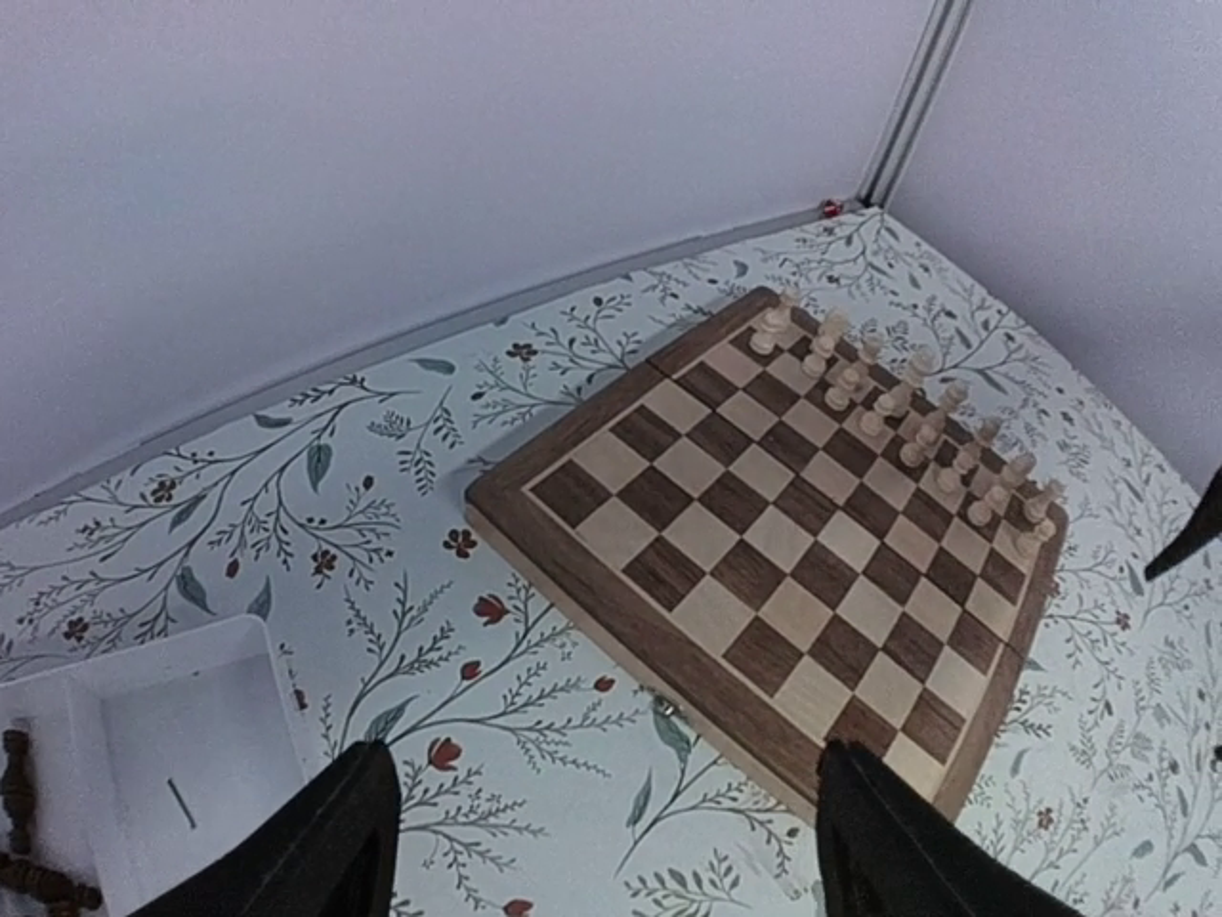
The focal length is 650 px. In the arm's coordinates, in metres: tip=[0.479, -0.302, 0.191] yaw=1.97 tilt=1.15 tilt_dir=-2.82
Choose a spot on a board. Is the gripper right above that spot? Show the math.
Board: pixel (783, 577)
Where the gripper would land: (528, 857)
Gap right in the picture ≈ 0.116 m
Gap up in the picture ≈ 0.131 m
Picture right, in the arm's axes = (cos(yaw), sin(yaw)) = (cos(1.97), sin(1.97)) = (-0.389, 0.921)
Picture up, in the arm's axes = (-sin(yaw), cos(yaw)) = (-0.921, -0.389)
Move = gap right × picture right + gap up × picture up = 0.116 × (-0.389, 0.921) + 0.131 × (-0.921, -0.389) = (-0.166, 0.056) m
Target = tip + move = (0.479, -0.302) + (-0.166, 0.056) = (0.313, -0.246) m
Length of the move = √((-0.166)² + 0.056²) = 0.175 m
Lined up (within 0.02 m)? 0.175 ≥ 0.02, so no
